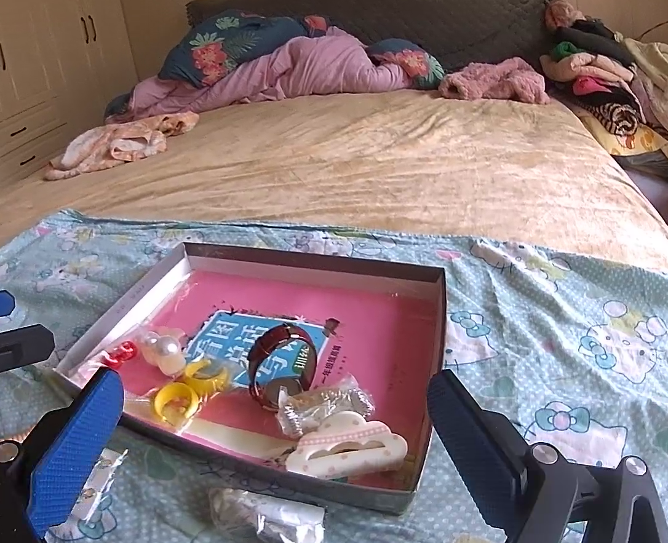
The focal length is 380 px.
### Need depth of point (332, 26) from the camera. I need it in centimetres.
About 162.4 cm.

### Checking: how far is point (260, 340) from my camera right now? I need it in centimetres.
About 24.5 cm.

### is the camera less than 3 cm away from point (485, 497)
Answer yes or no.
No.

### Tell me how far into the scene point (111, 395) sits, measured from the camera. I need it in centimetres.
About 9.4 cm.

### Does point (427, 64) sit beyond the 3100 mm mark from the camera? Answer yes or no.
No.

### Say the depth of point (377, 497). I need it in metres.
About 0.192 m.

